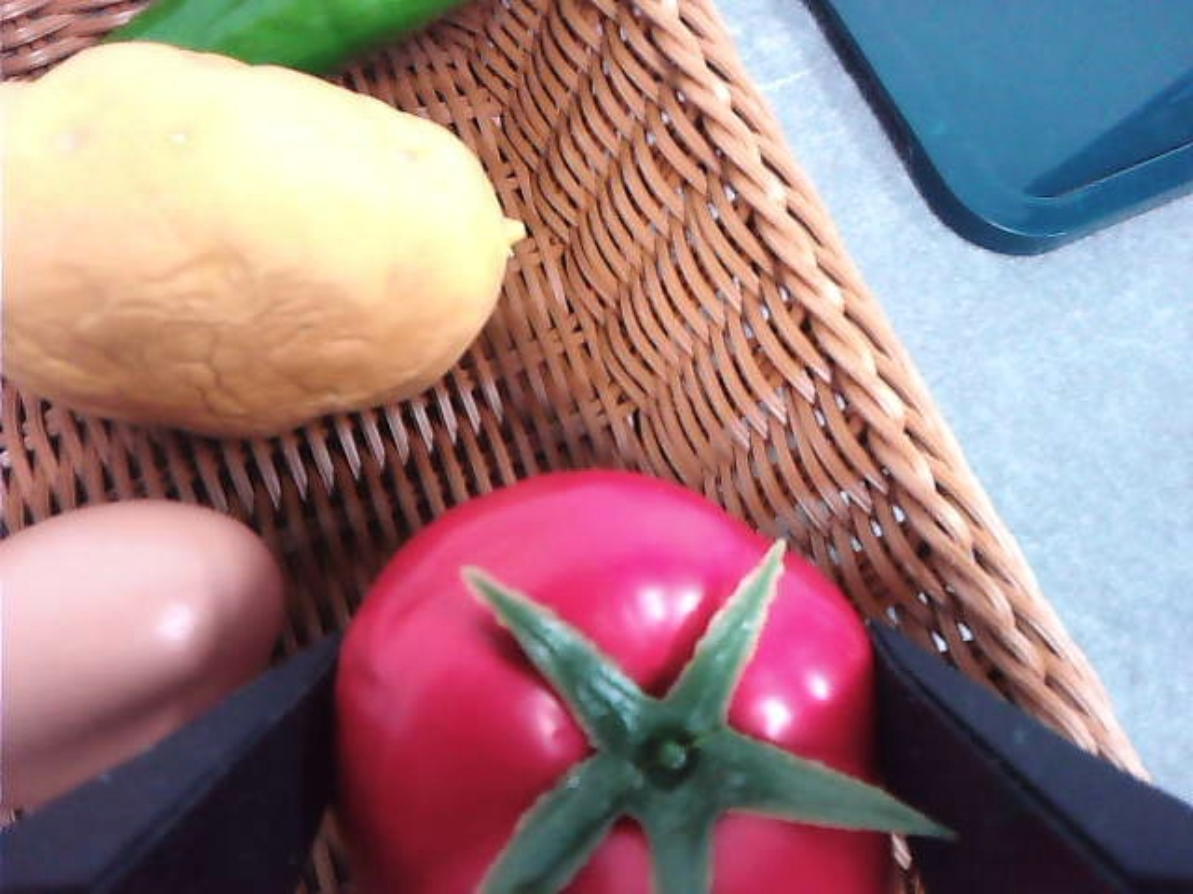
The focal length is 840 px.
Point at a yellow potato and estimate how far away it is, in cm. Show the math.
Pixel: (226, 244)
Edges: (219, 435), (277, 67)
Size in the image = sqrt((277 - 219)^2 + (435 - 67)^2) = 373 px
Real size: about 6.3 cm
Depth = focal length * real size / size in the image = 840 * 6.3 / 373 = 14.2 cm
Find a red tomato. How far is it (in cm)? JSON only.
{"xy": [616, 708], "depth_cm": 8.6}
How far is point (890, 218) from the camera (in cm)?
22.2
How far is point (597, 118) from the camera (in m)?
0.18
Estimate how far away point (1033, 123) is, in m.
0.23
